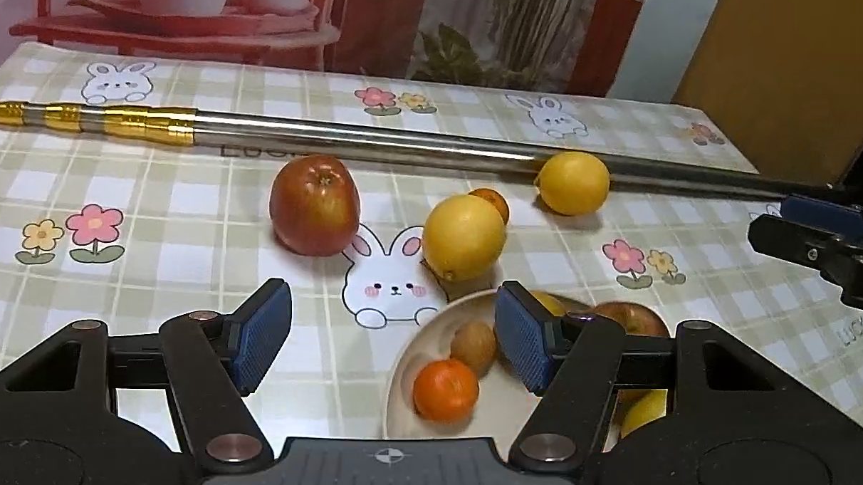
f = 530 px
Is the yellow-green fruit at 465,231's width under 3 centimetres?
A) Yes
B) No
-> B
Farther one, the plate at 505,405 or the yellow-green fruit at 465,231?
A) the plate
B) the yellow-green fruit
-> B
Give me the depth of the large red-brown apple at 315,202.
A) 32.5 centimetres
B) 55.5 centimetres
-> A
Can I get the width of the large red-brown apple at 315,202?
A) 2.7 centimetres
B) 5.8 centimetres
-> B
